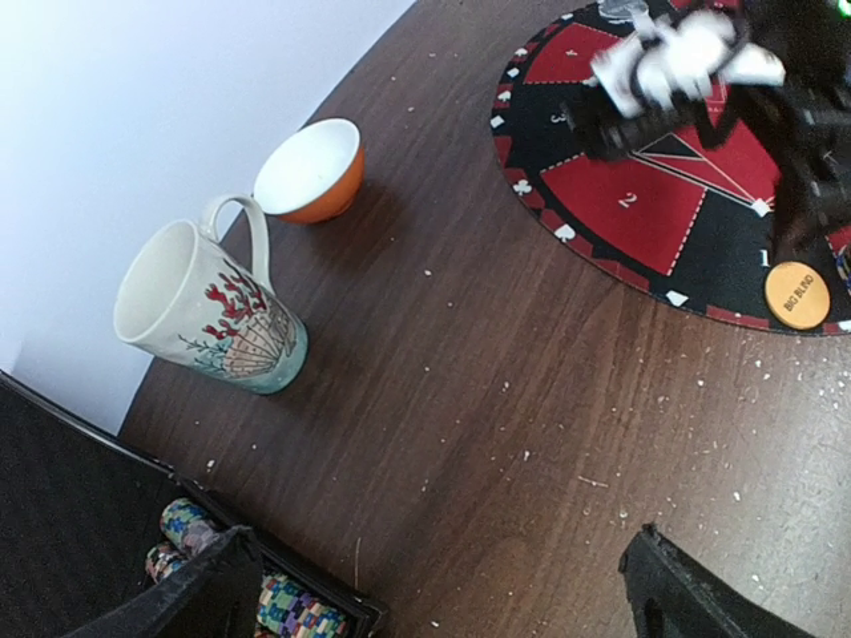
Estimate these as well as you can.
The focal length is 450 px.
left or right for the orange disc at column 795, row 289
The answer is right.
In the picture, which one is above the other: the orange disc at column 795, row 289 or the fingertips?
In the picture, the orange disc at column 795, row 289 is above the fingertips.
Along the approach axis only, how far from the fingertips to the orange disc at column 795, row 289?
Close to 6 inches.
